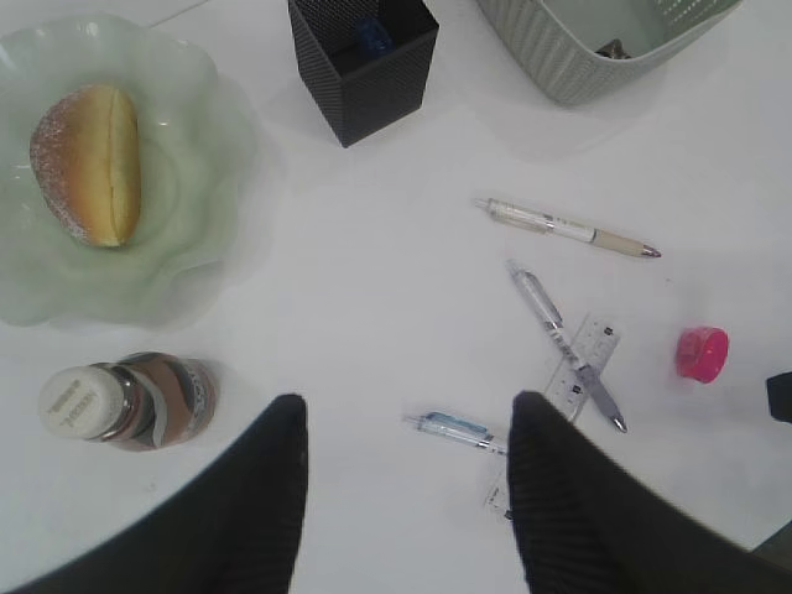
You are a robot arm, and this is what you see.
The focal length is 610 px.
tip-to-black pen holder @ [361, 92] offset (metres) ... 0.03 to the left, then 0.04 up, then 0.31 forward
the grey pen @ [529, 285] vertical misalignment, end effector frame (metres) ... 0.10 down
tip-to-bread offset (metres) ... 0.21 to the left, then 0.01 up, then 0.30 forward
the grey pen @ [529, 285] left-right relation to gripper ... right
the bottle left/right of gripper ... left
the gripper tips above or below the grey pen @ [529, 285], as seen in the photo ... below
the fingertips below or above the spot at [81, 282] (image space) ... below
